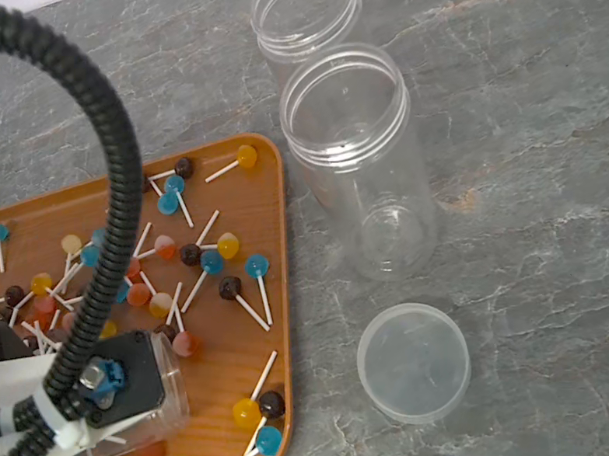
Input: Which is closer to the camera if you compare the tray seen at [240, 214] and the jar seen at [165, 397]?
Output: The jar is nearer.
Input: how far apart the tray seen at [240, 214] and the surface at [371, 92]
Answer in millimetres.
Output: Around 158 mm.
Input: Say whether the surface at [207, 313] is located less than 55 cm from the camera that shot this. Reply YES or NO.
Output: YES
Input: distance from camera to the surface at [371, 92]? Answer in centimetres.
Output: Maybe 22.2 cm.
